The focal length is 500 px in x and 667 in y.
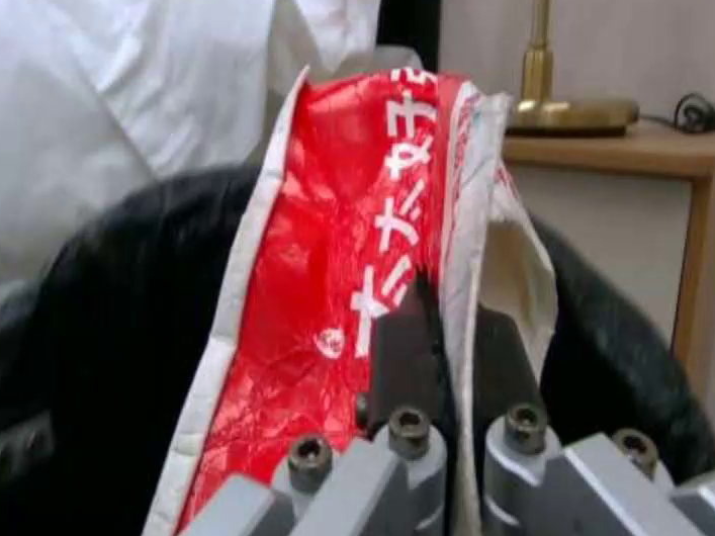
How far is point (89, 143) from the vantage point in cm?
42.0

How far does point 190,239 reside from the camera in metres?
0.190

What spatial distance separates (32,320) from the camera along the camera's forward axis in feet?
0.538

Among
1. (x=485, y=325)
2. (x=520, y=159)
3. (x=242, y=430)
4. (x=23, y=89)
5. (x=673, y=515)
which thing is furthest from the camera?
(x=520, y=159)

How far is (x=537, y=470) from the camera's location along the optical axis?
0.283ft

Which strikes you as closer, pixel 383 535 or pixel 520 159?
pixel 383 535

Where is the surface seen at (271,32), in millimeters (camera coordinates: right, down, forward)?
(-72, -151, 437)

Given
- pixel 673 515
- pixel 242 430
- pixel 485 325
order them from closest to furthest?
pixel 673 515
pixel 485 325
pixel 242 430

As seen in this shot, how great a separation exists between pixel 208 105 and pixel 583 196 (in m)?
0.333

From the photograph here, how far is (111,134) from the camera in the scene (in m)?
0.431

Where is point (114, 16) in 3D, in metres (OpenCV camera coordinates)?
(-0.199, -0.155, 0.427)

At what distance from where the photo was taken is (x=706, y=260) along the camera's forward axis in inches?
16.58

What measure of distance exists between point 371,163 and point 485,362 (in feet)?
0.246

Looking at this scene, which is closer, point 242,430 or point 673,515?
point 673,515

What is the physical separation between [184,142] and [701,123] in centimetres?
62.2

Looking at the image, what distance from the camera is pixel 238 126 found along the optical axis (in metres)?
0.430

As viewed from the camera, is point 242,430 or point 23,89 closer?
point 242,430

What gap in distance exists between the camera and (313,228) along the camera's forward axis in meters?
0.165

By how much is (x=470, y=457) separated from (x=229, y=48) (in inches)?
15.57

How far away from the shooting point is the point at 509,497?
0.089 m

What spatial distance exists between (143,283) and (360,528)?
0.141 metres

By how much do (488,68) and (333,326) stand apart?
2.703ft

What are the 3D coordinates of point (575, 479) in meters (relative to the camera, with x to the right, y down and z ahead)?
(0.035, 0.025, 0.075)
